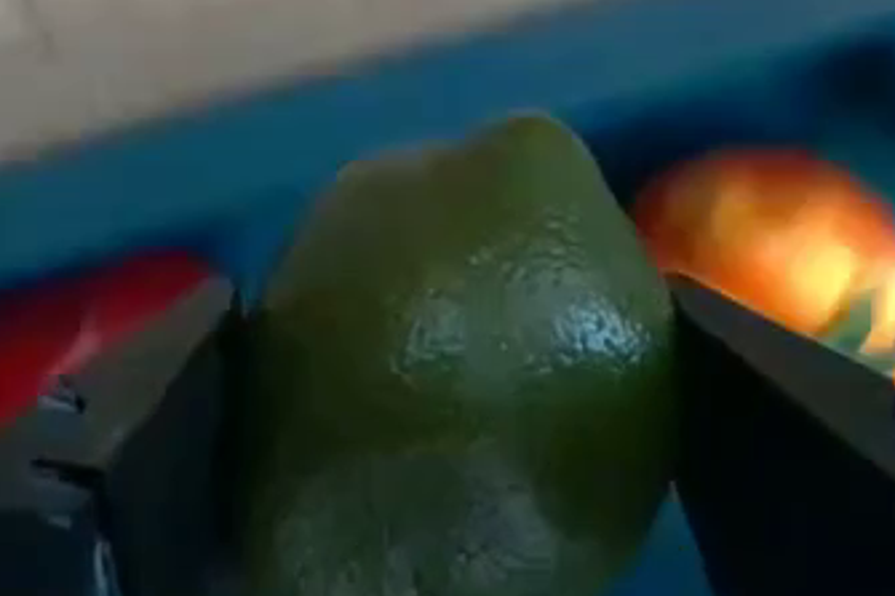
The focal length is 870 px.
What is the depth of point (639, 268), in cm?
9.0
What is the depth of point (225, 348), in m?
0.087
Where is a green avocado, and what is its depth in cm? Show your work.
Pixel: (444, 388)
Endpoints: (249, 383), (674, 383)
Apparent span = 674 - 249 = 425 px
True span ≈ 4.3 cm
Depth = focal length × true span / apparent span = 870 × 4.3 / 425 = 8.8 cm
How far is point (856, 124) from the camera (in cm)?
21.5
